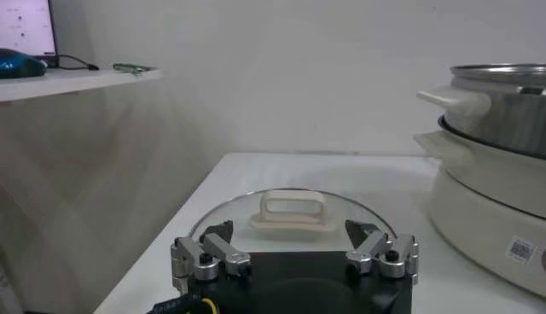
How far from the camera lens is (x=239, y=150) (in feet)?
2.384

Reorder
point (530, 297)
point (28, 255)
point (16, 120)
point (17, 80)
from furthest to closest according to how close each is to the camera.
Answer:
point (28, 255)
point (16, 120)
point (17, 80)
point (530, 297)

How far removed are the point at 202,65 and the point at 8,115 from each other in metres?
0.583

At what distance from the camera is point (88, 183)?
2.660 feet

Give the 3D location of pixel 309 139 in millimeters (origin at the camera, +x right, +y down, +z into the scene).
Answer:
(83, -50, 697)

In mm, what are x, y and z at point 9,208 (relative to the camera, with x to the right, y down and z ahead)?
(-838, 154, 875)

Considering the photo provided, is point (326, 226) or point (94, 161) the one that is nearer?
point (326, 226)

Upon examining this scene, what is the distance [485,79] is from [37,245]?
123.8 centimetres

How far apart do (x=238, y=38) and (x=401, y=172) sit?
1.528 feet

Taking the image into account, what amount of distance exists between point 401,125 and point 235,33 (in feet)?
1.449

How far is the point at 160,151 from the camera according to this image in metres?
0.753

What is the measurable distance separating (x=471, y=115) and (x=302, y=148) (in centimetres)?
43.0

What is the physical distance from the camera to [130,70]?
0.498 meters

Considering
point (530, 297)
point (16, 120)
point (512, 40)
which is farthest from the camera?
point (16, 120)

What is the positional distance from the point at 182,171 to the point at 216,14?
0.404 meters

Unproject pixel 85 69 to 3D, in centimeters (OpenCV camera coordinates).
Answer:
(-42.1, -19.9, 61.5)

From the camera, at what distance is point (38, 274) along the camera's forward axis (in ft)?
3.149

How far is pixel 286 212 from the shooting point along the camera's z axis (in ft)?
1.214

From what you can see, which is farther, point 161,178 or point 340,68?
point 161,178

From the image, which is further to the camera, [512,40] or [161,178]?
[161,178]

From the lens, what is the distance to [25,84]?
0.327m

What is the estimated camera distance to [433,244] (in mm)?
369

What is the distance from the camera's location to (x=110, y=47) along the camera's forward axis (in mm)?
681
